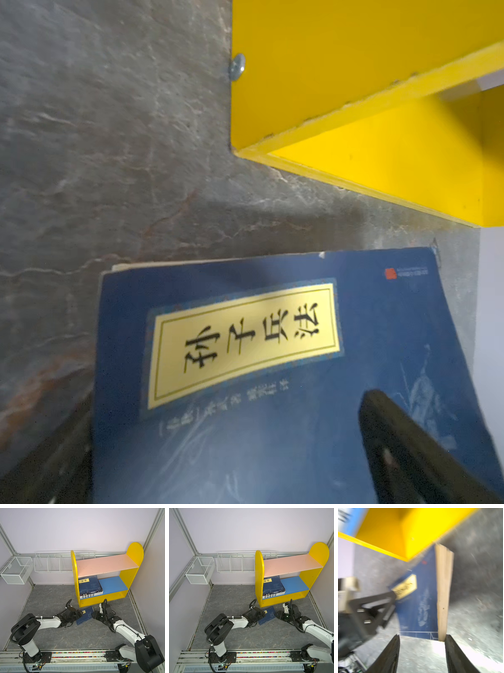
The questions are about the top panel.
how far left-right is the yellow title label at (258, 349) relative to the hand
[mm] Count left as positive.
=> -12
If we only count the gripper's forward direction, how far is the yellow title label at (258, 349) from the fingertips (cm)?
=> 2
